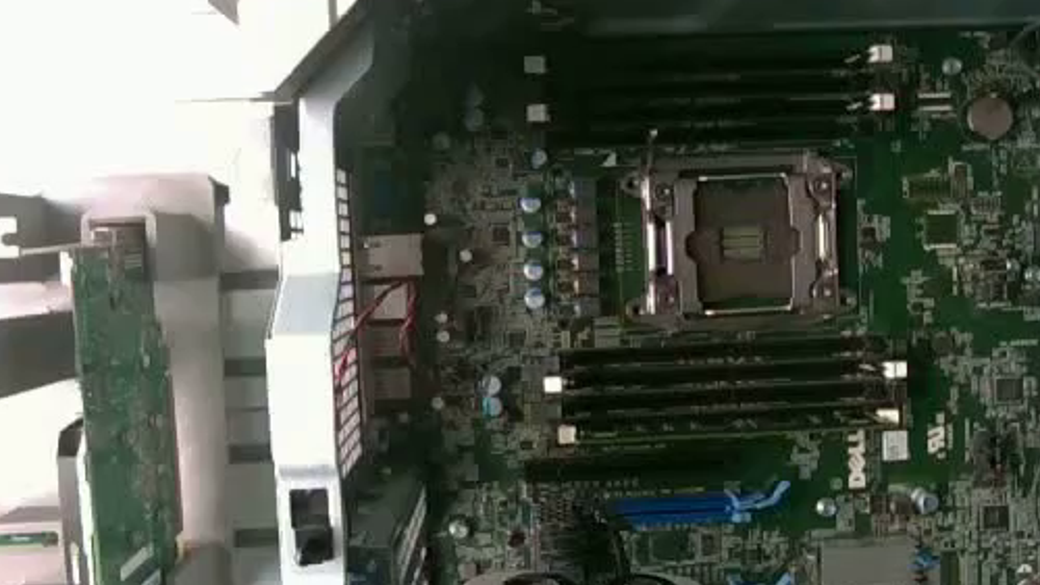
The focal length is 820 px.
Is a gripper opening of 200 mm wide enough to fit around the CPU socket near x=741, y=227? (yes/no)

yes

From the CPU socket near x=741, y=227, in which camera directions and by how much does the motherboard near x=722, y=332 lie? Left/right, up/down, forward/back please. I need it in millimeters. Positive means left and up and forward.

+8, -46, +1

